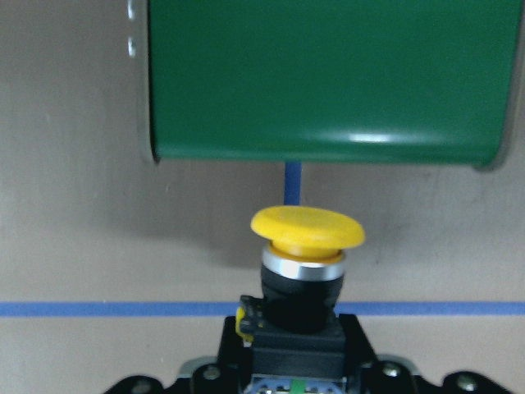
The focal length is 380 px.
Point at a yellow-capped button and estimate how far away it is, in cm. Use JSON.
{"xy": [308, 233], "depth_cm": 12.6}
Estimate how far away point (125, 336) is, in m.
0.244
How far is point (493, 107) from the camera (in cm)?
16.0
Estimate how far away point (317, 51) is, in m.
0.151
